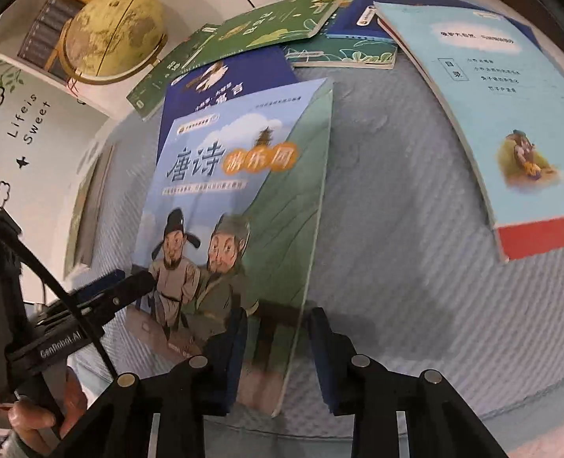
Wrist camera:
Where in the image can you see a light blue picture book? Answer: (231, 194)
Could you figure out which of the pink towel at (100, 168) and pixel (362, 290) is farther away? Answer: not visible
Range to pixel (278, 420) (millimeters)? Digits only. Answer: 107
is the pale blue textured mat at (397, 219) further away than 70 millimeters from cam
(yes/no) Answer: yes
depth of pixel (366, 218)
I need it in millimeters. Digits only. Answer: 124
